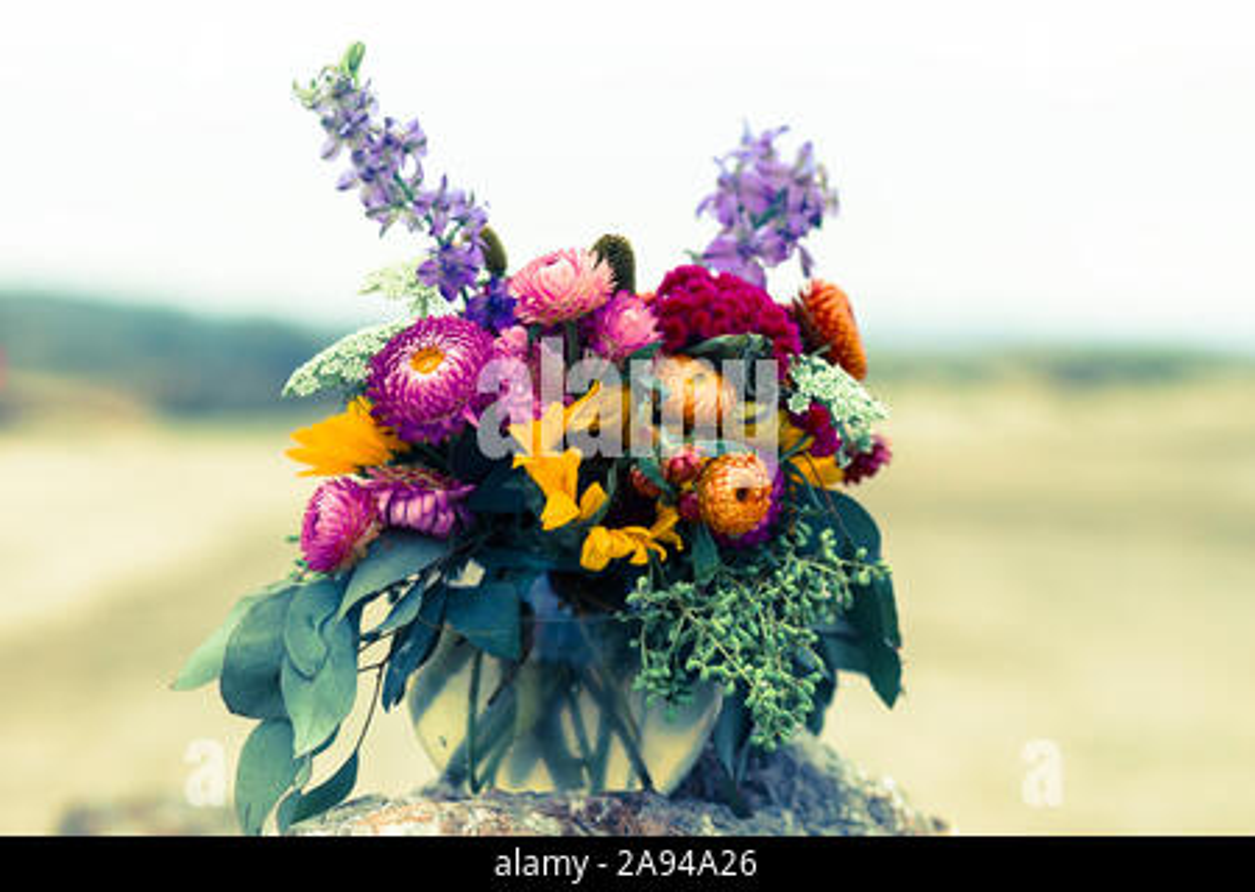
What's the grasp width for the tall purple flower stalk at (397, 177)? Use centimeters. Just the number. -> 4.0
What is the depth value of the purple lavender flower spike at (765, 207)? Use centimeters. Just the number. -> 103.8
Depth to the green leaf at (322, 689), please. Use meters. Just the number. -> 0.924
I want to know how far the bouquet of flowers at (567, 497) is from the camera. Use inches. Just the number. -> 35.2
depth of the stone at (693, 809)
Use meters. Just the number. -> 1.014
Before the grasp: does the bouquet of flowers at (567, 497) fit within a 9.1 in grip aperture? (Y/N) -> N
